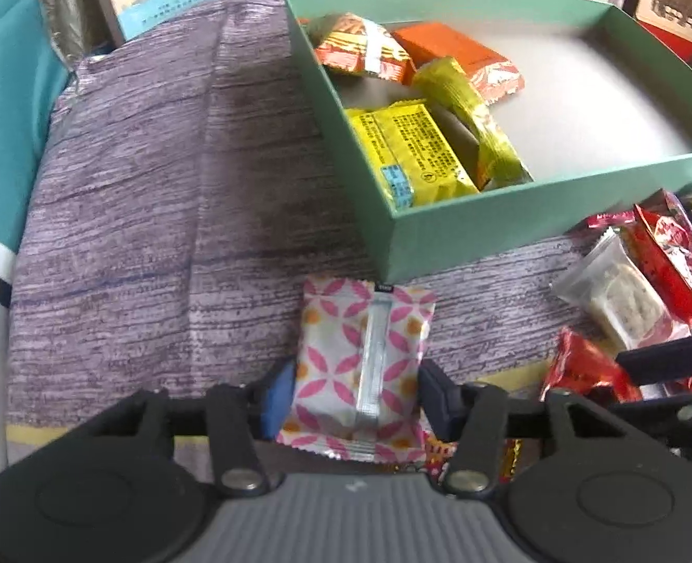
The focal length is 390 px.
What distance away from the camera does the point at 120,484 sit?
0.052m

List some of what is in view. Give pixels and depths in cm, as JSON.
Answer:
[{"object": "green box", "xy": [480, 231], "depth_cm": 16.4}, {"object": "pink-and-white patterned snack packet", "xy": [361, 377], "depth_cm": 14.5}, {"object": "purple striped cloth", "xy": [142, 199], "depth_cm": 22.0}]

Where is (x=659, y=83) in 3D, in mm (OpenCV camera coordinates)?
(334, -211, 271)

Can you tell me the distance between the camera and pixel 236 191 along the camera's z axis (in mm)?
219

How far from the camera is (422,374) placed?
0.136 metres

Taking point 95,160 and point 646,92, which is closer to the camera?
point 95,160

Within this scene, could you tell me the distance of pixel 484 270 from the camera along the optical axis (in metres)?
0.189

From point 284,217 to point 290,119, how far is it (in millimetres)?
85

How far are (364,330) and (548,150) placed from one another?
0.612ft

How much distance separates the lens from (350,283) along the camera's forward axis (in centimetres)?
15.8

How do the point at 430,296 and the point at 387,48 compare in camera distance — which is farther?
the point at 387,48

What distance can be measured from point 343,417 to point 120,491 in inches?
3.89

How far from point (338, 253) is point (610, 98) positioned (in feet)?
0.966

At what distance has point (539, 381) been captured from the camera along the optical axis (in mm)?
161

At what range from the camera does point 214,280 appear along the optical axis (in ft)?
0.626

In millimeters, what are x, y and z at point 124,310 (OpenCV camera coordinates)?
(-120, 16, 187)

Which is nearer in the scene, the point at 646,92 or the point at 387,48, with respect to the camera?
the point at 387,48

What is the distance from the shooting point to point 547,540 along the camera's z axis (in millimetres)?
42
